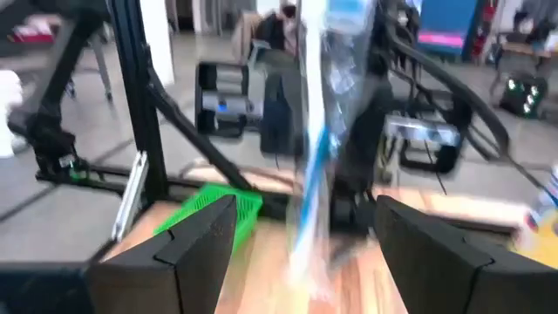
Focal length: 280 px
Query: how far are the fingertips from the green basket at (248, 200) in millimeters? Return JSON.
Result: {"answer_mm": 398}
